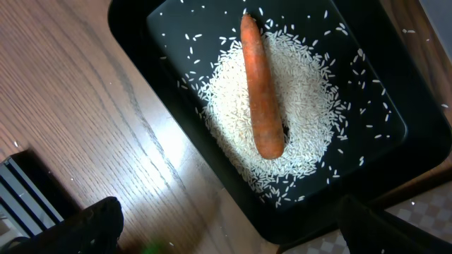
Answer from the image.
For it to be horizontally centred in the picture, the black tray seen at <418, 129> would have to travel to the left.
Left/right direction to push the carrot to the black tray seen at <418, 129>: right.
